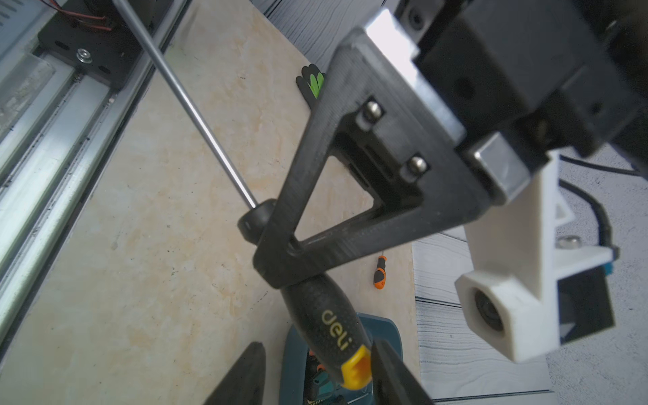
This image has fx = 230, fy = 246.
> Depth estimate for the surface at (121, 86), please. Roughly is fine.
Close to 27 centimetres.
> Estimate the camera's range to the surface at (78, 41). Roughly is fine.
Roughly 25 centimetres from the viewpoint.
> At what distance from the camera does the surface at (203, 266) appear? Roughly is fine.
Approximately 29 centimetres.
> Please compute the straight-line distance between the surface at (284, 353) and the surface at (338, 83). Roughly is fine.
Roughly 36 centimetres in a straight line.
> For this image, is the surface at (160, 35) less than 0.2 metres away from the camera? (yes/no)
no
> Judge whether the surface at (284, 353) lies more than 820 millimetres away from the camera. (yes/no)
no
